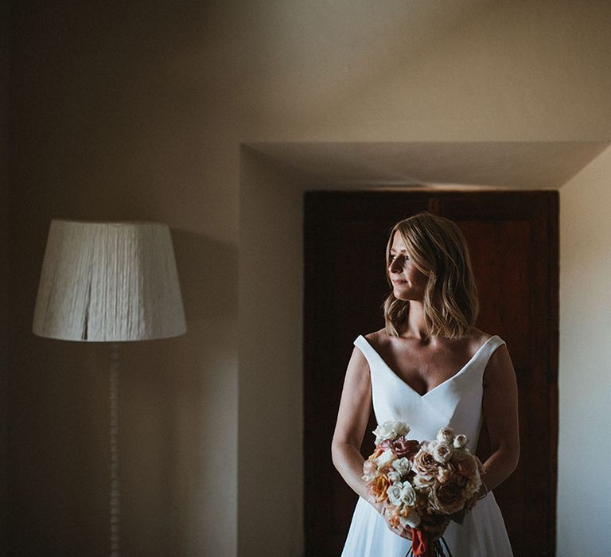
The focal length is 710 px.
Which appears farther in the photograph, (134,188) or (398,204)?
(398,204)

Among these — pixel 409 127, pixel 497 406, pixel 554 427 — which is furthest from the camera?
pixel 554 427

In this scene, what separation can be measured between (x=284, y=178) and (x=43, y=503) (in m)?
1.69

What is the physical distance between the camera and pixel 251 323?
287cm

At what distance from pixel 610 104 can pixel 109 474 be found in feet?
7.76

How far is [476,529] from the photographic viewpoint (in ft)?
6.61

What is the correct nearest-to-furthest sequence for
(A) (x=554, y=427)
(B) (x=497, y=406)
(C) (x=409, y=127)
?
(B) (x=497, y=406), (C) (x=409, y=127), (A) (x=554, y=427)

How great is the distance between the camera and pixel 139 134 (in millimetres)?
2727

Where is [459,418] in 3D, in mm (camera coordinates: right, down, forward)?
(431, 391, 1994)

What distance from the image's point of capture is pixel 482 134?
8.66ft

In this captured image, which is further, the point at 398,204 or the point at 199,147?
the point at 398,204

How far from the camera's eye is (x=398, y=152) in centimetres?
281

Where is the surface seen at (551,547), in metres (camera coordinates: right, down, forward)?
(1.20, 1.31, 3.46)

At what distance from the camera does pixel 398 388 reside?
1999mm

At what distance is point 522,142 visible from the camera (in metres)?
2.64

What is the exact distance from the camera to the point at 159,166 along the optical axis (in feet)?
8.95

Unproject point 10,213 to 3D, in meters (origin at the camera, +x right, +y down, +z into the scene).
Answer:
(-1.15, -0.25, 2.77)

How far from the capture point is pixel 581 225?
3160 millimetres

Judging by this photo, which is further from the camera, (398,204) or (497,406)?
(398,204)

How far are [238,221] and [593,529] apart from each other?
1.94 metres

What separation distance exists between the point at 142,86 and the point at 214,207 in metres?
0.54

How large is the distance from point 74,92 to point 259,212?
2.80 ft

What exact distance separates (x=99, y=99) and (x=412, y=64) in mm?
1195
